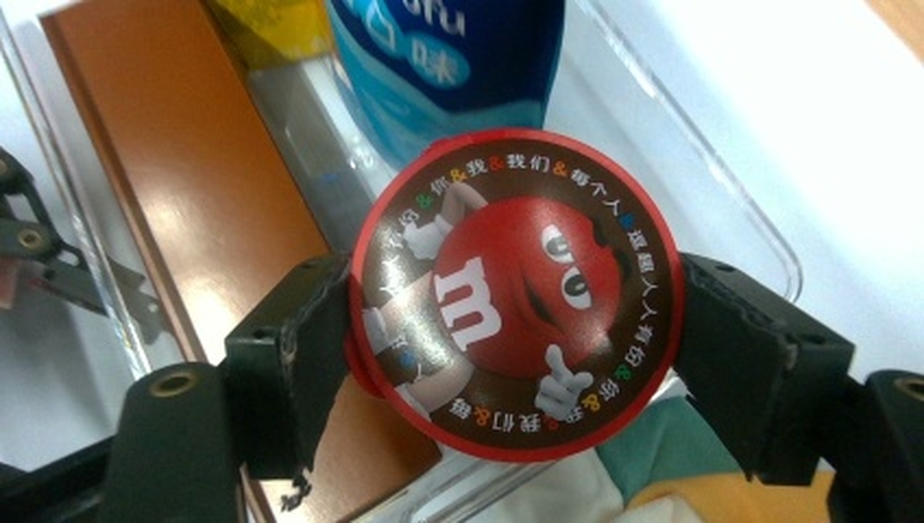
Query: How wide does the hand have to open to take the red-lidded round tin? Tell me briefly.
Result: 5.9 cm or so.
Query: Estimate the camera's range to the red-lidded round tin. Tell me briefly.
Result: 8.6 cm, roughly.
